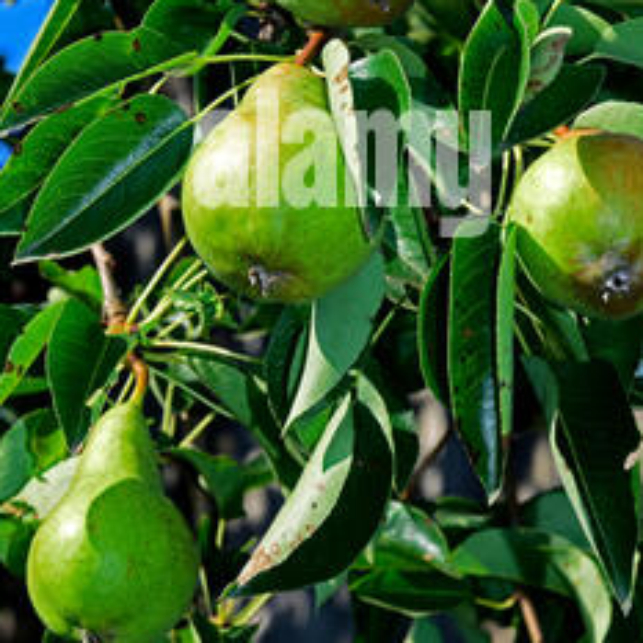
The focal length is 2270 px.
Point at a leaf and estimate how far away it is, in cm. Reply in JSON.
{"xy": [476, 351], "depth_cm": 76.3}
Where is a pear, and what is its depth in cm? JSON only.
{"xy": [114, 545], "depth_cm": 85.2}
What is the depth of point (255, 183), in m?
0.76
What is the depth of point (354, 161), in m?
0.75
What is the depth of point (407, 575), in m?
1.03
